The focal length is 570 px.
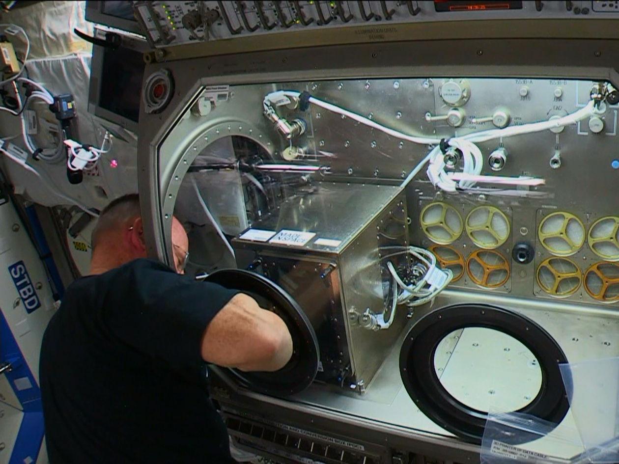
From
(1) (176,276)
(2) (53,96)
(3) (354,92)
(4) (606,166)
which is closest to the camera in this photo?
(1) (176,276)

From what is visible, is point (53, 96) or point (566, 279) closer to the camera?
point (566, 279)

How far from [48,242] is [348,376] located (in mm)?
2457

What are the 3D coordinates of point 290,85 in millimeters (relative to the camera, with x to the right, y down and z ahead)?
(-90, -681, 2658)

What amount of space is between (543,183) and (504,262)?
1.31 ft

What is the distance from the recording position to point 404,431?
207 centimetres

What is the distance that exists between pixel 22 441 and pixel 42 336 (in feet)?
2.22

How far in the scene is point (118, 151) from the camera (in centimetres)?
295

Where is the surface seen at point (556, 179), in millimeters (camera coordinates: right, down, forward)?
(975, -206, 2266)

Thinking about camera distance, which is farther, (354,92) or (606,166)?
(354,92)

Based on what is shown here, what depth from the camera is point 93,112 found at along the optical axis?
109 inches

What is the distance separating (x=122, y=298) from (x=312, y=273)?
72 cm

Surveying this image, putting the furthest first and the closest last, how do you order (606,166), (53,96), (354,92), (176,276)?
(53,96) → (354,92) → (606,166) → (176,276)

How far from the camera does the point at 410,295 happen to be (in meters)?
2.53

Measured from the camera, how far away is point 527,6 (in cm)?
134

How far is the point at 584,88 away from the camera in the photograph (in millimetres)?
2066

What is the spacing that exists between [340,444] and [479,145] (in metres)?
1.33

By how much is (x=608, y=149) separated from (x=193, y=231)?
1.84m

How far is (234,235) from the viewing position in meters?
2.80

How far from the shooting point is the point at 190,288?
177 cm

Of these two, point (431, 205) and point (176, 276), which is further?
point (431, 205)

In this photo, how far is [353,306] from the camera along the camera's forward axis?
2.26 metres

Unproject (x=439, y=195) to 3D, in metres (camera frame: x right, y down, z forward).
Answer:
(0.57, -0.16, 2.52)
